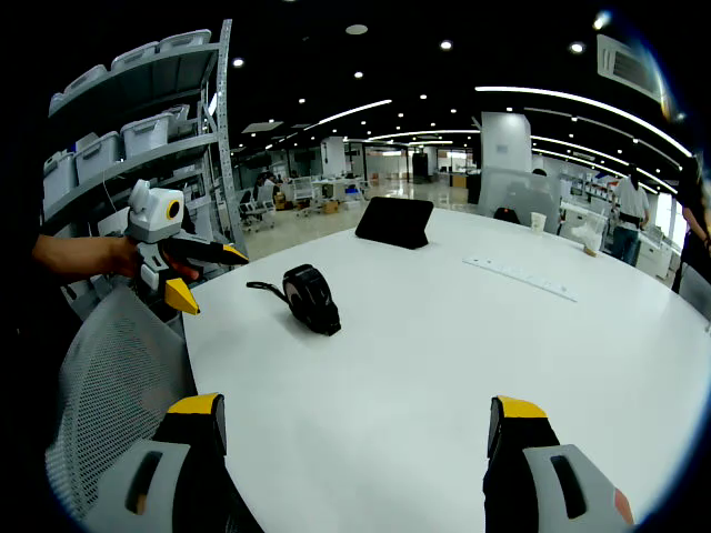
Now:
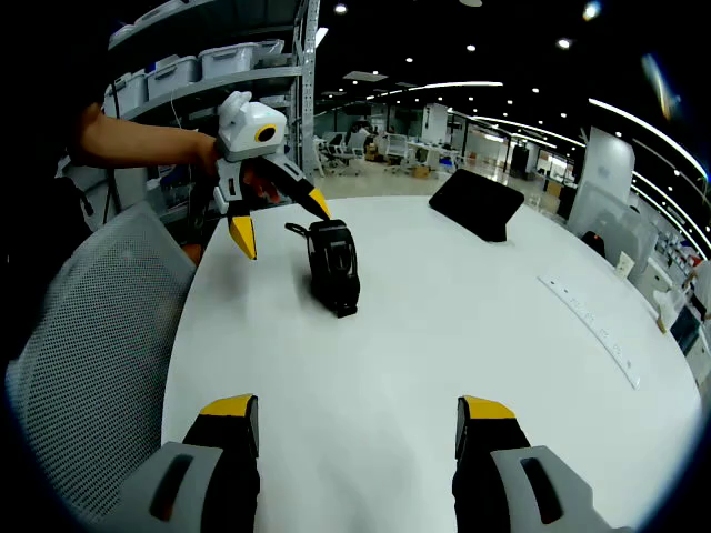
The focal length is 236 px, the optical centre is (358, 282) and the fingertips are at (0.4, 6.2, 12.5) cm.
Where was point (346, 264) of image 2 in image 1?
[325, 294]
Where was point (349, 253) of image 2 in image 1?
[324, 285]
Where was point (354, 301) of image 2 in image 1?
[337, 320]
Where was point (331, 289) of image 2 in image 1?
[320, 314]
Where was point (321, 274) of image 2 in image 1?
[308, 307]
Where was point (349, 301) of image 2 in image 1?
[334, 321]
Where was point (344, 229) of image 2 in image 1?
[313, 269]
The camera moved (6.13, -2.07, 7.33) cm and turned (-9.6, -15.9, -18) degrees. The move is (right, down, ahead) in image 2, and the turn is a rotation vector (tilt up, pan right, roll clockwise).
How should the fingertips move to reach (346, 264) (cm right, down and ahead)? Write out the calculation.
Same point in image 1: (325, 294)
Lens distortion: small
With the camera's turn undone = (325, 294) rotated by (9.6, 15.9, 18) degrees = (394, 254)
Disparity in x = 394 - 346 = 48 px
Pixels from centre = 394 - 358 = 36 px
Depth = (focal length · move right - pixels from centre · move ahead) / disparity = (236 · 6.13 - 36 · 7.33) / 48 = (1446.68 - 263.88) / 48 = 1182.8 / 48 = 24.6 cm
Right of the camera = (x - centre x) · depth / focal length = (346 - 358) · 24.6 / 236 = -1.3 cm
Down from the camera = (y - centre y) · depth / focal length = (264 - 282) · 24.6 / 236 = -1.9 cm
From the fingertips = (right, down, depth) - fingertips = (-1.3, -1.9, 24.6) - (0.4, 6.2, 12.5) = (-1.7, -8.1, 12.1) cm
Would the fingertips close on that exact spot? no
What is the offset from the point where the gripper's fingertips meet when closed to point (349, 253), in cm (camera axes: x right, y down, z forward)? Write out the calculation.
Same point in image 1: (324, 285)
Lens distortion: small
With the camera's turn undone = (324, 285) rotated by (9.6, 15.9, 18) degrees = (396, 245)
Disparity in x = 396 - 349 = 47 px
Pixels from centre = 396 - 358 = 38 px
Depth = (focal length · move right - pixels from centre · move ahead) / disparity = (236 · 6.13 - 38 · 7.33) / 47 = (1446.68 - 278.54) / 47 = 1168.14 / 47 = 24.9 cm
Right of the camera = (x - centre x) · depth / focal length = (349 - 358) · 24.9 / 236 = -0.9 cm
Down from the camera = (y - centre y) · depth / focal length = (253 - 282) · 24.9 / 236 = -3.1 cm
From the fingertips = (right, down, depth) - fingertips = (-0.9, -3.1, 24.9) - (0.4, 6.2, 12.5) = (-1.3, -9.3, 12.4) cm
Would the fingertips close on that exact spot? no
